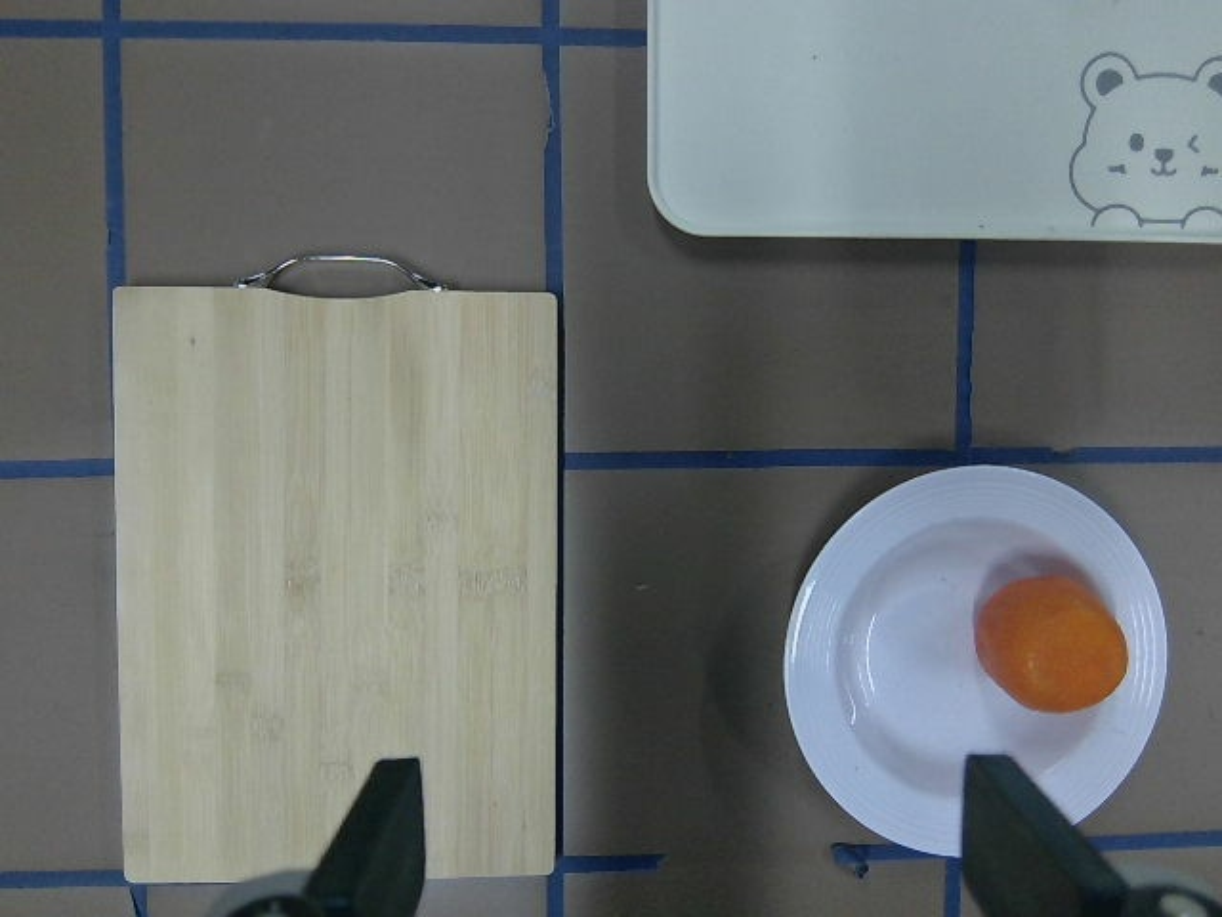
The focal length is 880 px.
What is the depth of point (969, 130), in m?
0.512
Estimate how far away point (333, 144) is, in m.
0.492
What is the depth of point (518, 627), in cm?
50.0
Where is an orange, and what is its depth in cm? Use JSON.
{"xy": [1051, 644], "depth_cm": 46.2}
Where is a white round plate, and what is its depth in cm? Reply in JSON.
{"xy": [892, 698], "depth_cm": 52.3}
